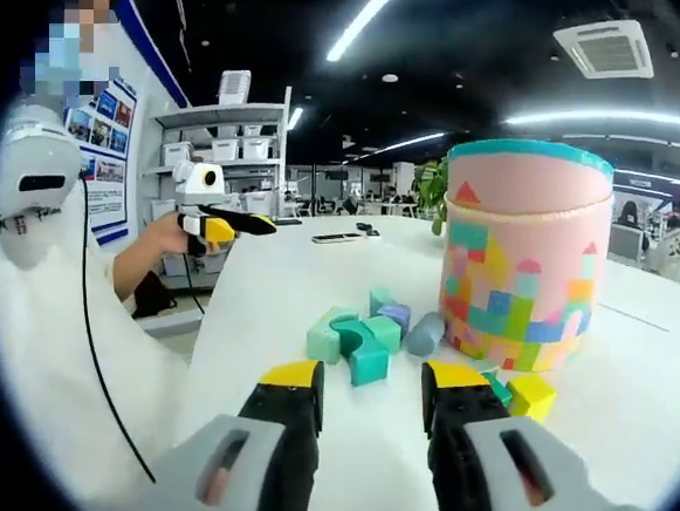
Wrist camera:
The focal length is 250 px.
**Question:** Estimate the real-world distance between point 489,87 and point 519,286. Use centimetres. Leave out the unit.
**Answer:** 369.8

**Question:** Please report the distance between the lens and point 472,358. Use centimetres. Leave out the unit.
**Answer:** 19.7

**Question:** Which of the two, point 311,392 or point 418,111, is further from the camera?
**Answer:** point 418,111

**Question:** Range to point 515,191? Use centimetres. Leave out the unit.
**Answer:** 14.8

**Question:** Out of point 489,87 and point 519,286, which is closer in?
**Answer:** point 519,286

